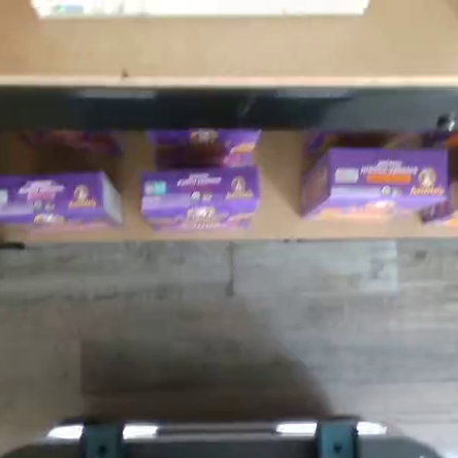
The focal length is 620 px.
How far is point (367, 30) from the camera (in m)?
0.275
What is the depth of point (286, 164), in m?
0.936
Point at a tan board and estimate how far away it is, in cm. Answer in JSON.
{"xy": [407, 41], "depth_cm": 27.5}
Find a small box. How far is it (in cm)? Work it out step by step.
Location: (213, 198)
Endpoints: (141, 203), (259, 196)
Span in pixels = √((259 − 141)² + (203 − 196)²) = 118 px
True span ≈ 13.8 cm
Distance = focal length × true span / span in pixels = 620 × 13.8 / 118 = 72.5 cm
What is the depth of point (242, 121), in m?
0.324
